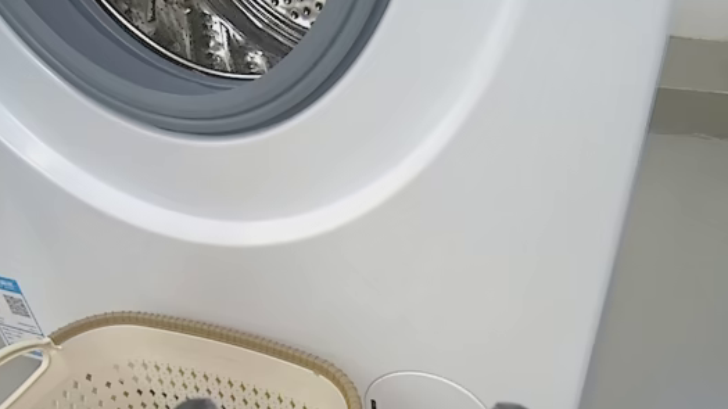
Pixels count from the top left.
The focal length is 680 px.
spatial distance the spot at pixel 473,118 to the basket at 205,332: 11.2 inches
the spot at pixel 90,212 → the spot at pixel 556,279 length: 13.5 inches
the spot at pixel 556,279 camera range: 15.7 inches
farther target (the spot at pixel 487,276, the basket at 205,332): the basket at 205,332
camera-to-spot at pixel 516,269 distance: 16.0 inches
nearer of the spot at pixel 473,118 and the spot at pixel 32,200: the spot at pixel 473,118
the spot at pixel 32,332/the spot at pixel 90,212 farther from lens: the spot at pixel 32,332
